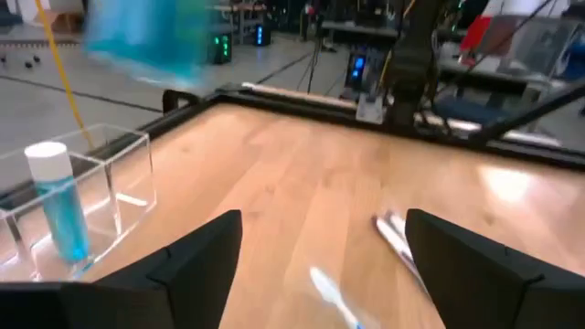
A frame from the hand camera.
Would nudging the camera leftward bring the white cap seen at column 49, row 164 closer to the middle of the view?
yes
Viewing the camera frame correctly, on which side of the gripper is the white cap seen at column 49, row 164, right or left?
left
